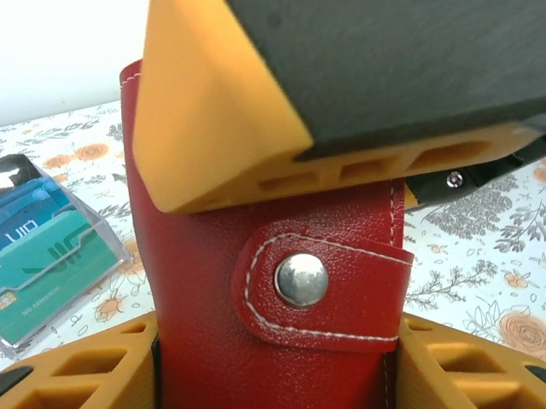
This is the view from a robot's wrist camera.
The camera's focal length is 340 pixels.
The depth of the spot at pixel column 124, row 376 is 2.4 in.
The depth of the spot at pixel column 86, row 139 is 17.6 in.
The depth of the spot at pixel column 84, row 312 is 10.3 in.
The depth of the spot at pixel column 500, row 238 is 12.8 in.
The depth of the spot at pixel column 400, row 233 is 2.7 in.
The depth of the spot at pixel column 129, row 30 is 21.1 in.
